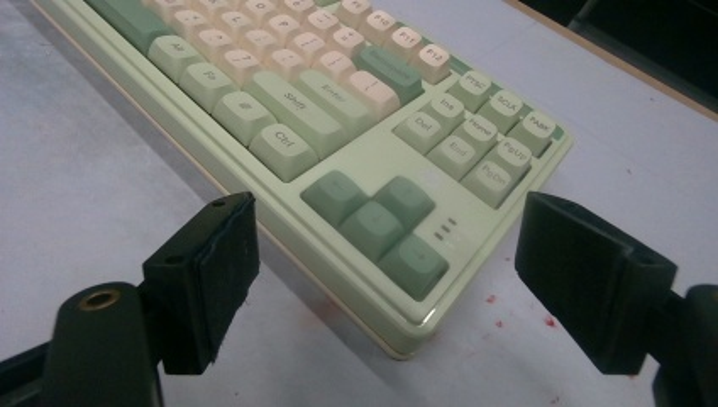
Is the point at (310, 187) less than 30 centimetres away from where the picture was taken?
yep
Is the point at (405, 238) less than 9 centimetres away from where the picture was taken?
nope
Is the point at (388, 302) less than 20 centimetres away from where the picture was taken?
yep
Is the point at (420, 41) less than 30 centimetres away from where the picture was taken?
yep
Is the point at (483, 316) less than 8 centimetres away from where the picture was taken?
nope
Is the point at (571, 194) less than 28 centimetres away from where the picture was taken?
yep
